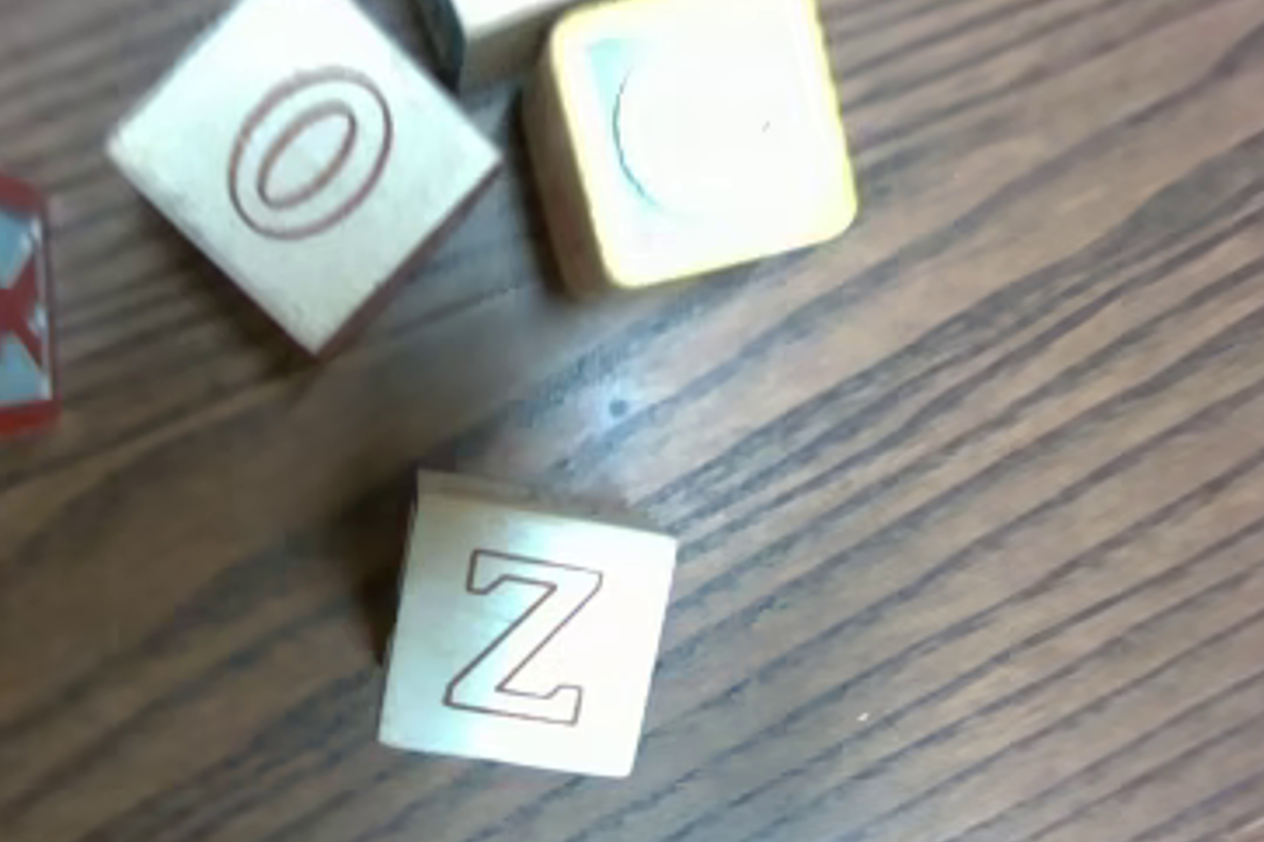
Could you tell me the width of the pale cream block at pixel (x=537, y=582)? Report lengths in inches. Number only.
1.2

